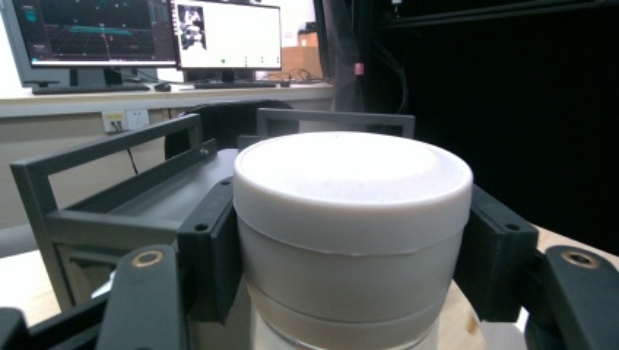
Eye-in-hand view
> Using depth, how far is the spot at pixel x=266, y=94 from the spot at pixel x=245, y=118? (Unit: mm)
About 724 mm.
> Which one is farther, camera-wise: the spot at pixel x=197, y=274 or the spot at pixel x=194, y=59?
The spot at pixel x=194, y=59.
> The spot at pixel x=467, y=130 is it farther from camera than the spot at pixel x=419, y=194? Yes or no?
Yes.
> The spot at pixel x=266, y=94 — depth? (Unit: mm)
About 1705 mm.
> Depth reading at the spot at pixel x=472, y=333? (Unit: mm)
About 291 mm.
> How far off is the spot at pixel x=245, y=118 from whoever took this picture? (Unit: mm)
About 1029 mm.
